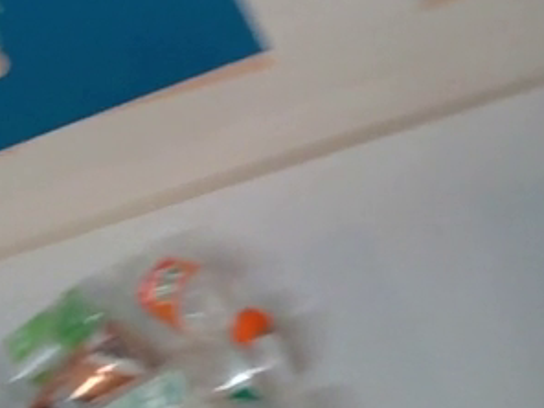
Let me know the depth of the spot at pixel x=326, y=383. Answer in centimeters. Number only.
53.5
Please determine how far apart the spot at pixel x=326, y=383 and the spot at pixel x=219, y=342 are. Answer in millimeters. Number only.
88
